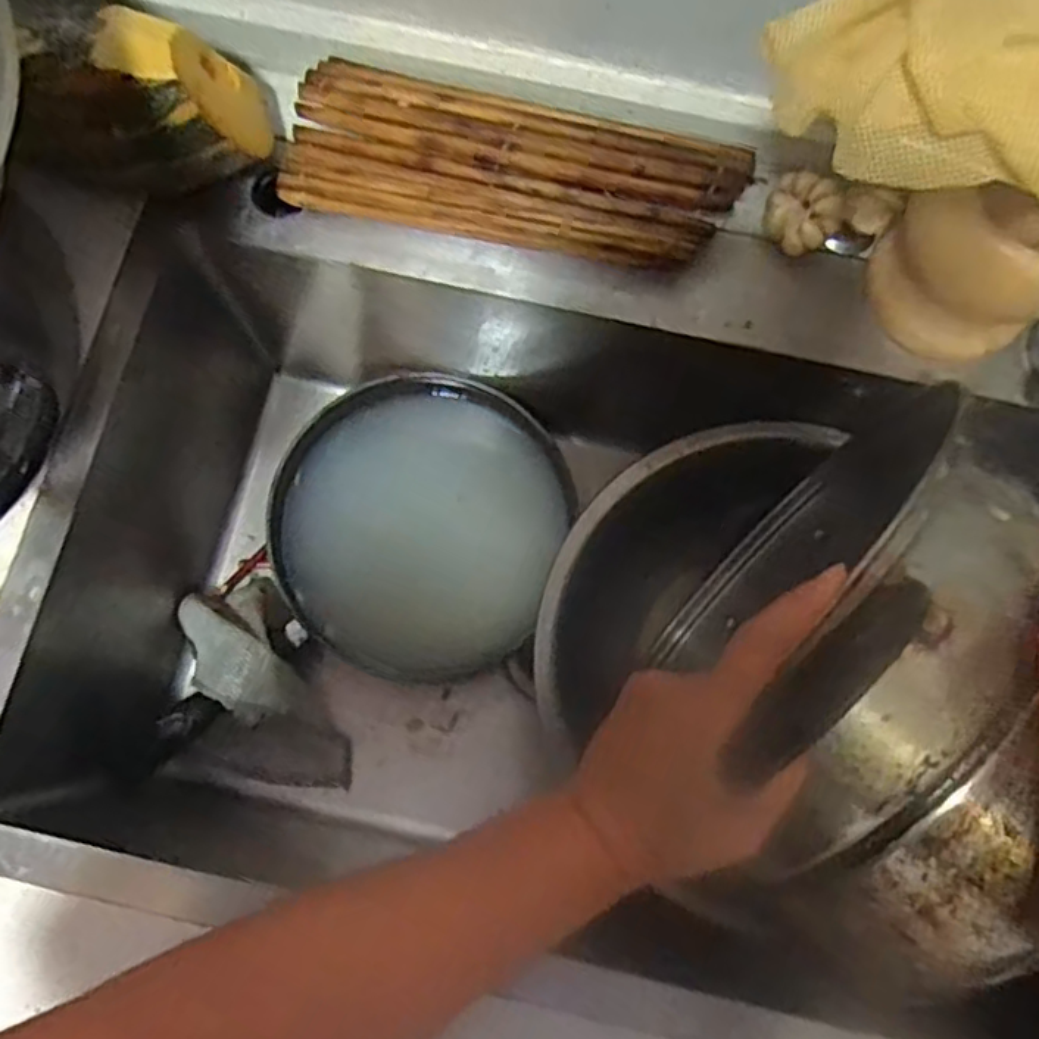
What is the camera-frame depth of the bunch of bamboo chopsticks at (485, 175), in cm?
48.7
